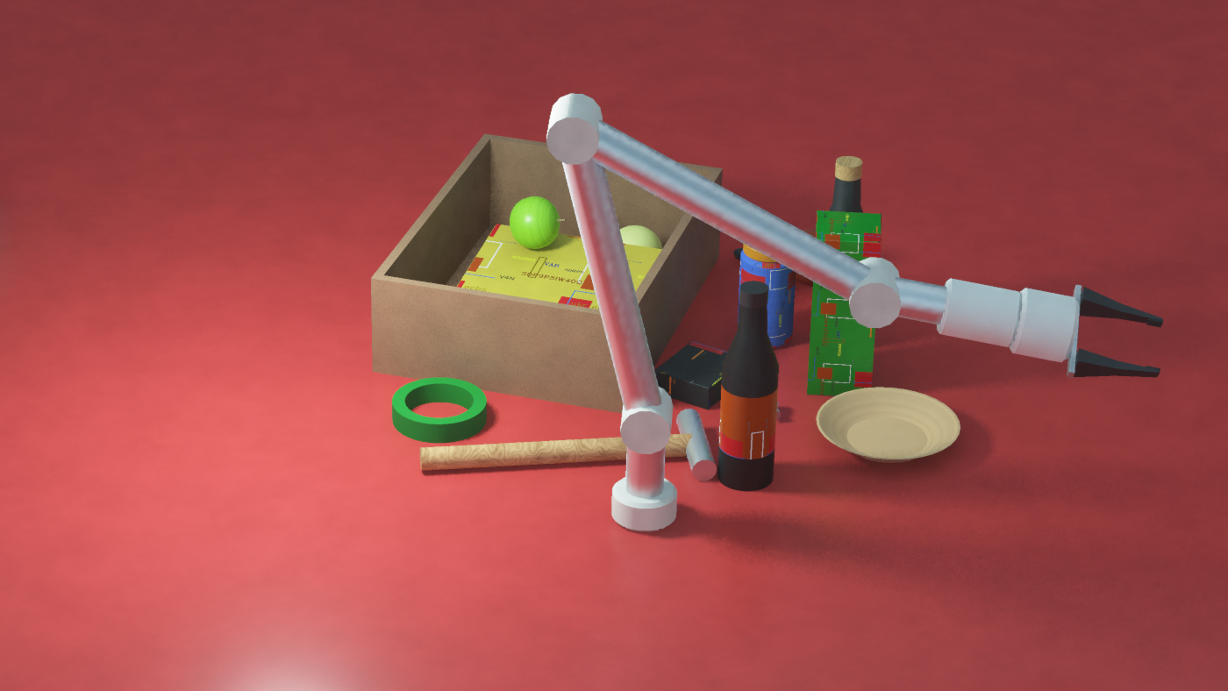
What's the camera depth reading for point [1117, 619]?
=> 3.33 metres.
Between the hammer at [574, 451] and the box at [693, 375], what's the distance?
=> 0.20 metres.
How far is the box at [693, 375] from me, looking through this camera?
=> 3.70 metres.
What's the camera depth reading for point [1190, 154]?
=> 4.29 metres.
What distance is point [544, 444] from the camera at?
=> 3.56 metres.
In this picture, how far from the camera is the hammer at [574, 451]?
=> 3.56 metres.
Depth reading at point [282, 611]?
=> 3.31 metres.
